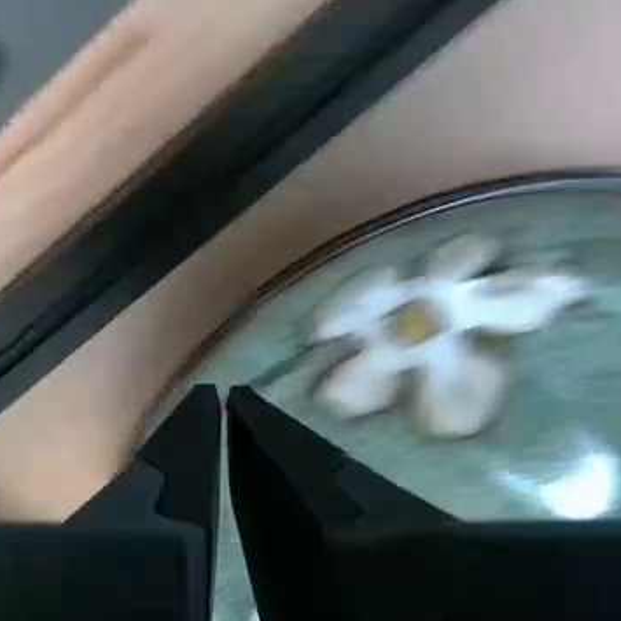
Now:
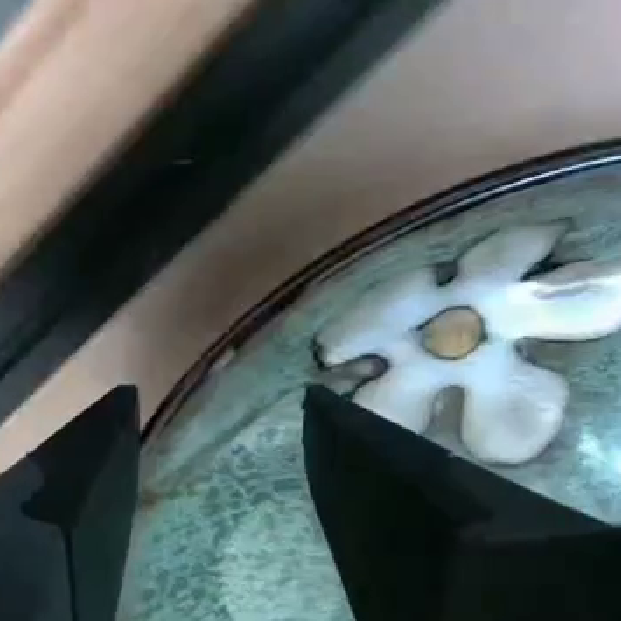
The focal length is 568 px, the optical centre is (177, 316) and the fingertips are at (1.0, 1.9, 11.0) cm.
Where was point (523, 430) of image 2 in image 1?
[469, 408]
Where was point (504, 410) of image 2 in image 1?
[453, 390]
